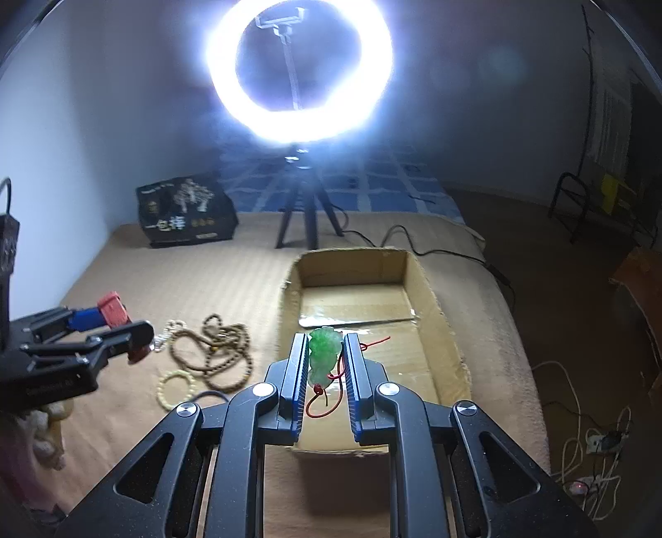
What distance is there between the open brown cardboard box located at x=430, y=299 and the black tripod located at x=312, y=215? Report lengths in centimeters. Around 21.8 centimeters.
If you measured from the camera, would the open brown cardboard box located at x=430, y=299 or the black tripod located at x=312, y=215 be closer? The open brown cardboard box.
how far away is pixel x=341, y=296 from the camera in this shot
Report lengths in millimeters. Around 367 millimeters.
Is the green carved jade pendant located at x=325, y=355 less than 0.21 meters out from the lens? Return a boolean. True
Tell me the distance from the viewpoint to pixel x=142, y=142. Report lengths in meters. Around 0.636 meters.
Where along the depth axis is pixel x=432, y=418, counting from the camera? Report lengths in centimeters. Around 6.6 centimeters.
